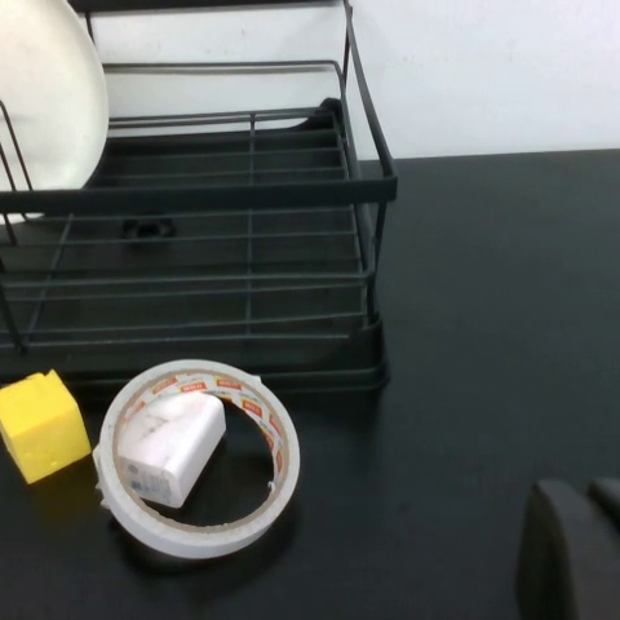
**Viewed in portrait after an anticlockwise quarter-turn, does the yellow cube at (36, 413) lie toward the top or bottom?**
bottom

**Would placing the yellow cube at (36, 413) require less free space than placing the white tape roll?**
yes

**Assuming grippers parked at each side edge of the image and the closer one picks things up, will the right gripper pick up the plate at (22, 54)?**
no

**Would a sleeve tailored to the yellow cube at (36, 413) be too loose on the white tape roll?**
no

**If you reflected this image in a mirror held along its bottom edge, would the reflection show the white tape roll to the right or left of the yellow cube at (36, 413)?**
right

